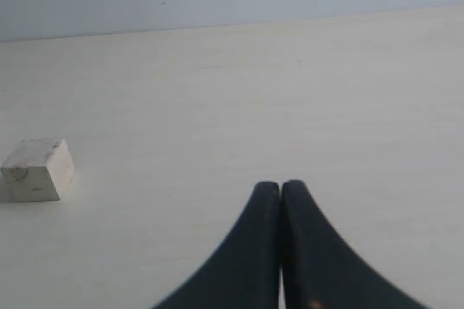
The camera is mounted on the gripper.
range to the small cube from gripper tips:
31.5 cm
